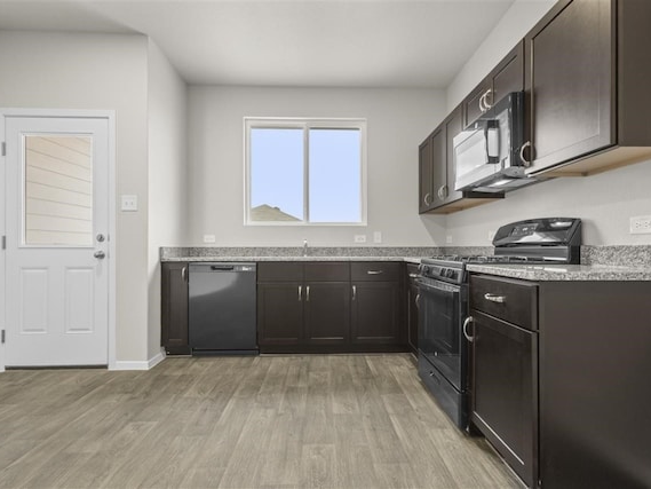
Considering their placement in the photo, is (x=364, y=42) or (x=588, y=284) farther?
(x=364, y=42)

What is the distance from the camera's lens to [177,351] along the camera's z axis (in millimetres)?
3811

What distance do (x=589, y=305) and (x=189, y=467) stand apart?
71.2 inches

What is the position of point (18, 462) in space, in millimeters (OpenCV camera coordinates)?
(-1428, 1013, 1905)

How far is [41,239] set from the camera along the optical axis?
3424 millimetres

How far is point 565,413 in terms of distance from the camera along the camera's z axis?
1.44 m

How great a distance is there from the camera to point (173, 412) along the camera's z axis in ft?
8.10

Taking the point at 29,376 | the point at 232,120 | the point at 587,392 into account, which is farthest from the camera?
the point at 232,120

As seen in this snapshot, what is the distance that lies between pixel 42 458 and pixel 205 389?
1067 millimetres

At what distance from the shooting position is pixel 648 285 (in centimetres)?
144

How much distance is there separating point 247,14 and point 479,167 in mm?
2085

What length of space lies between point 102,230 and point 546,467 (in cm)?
346

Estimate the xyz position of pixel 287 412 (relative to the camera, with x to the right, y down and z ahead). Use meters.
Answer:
(-0.23, 1.02, 2.44)

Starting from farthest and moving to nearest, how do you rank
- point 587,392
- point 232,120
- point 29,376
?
point 232,120, point 29,376, point 587,392

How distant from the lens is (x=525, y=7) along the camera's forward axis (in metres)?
2.70

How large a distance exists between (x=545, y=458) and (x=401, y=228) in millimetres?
3187

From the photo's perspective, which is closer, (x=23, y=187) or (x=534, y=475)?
(x=534, y=475)

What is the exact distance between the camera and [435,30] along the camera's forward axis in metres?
3.25

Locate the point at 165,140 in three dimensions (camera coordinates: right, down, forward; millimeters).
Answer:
(-1501, -977, 3805)

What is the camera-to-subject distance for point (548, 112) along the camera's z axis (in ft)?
6.14

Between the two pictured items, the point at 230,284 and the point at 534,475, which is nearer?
the point at 534,475

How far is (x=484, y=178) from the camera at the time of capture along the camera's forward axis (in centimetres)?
248

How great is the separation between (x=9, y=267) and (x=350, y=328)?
9.67ft
